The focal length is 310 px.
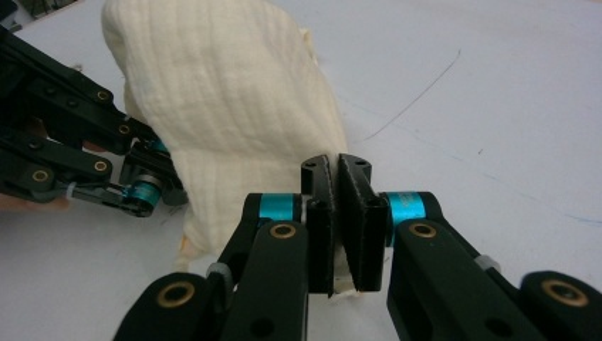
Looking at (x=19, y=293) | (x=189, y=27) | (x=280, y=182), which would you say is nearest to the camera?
(x=189, y=27)

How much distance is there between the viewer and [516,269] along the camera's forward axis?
139 millimetres

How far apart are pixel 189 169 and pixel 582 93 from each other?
0.238 meters

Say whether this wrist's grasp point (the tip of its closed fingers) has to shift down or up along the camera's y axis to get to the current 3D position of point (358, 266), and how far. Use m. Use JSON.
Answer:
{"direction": "down", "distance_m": 0.019}

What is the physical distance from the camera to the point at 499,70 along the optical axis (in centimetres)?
21.7

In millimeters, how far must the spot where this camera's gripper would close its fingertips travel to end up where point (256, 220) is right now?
37

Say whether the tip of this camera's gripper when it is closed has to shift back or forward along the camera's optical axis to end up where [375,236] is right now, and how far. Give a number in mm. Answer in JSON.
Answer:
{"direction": "back", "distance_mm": 32}

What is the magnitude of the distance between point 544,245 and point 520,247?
0.011 m

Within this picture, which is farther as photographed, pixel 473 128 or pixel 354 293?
pixel 473 128

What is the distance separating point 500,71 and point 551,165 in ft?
0.271

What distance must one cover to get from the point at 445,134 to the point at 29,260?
26.3 cm

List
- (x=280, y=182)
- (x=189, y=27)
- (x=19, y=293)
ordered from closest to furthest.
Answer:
(x=189, y=27)
(x=280, y=182)
(x=19, y=293)

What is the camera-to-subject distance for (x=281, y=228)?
7.2 centimetres

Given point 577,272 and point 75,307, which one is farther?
point 75,307

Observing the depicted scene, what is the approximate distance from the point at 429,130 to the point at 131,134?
0.174 meters

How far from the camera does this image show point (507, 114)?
192 mm

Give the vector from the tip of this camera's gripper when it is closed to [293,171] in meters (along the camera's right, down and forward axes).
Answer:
(-0.012, -0.006, 0.029)

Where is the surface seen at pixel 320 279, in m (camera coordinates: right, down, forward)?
(0.005, 0.029, 0.082)

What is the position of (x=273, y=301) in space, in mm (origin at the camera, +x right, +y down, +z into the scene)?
(-5, 22, 51)

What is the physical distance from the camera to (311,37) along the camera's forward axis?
275 millimetres

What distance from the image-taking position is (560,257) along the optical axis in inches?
5.46

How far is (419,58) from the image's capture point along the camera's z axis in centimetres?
23.8

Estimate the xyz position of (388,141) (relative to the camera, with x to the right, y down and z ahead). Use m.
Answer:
(0.055, -0.018, 0.194)

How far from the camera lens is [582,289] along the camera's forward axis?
53mm

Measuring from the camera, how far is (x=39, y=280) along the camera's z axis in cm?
17.4

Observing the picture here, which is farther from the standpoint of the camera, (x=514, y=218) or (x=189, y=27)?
(x=514, y=218)

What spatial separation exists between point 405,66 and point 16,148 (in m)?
0.235
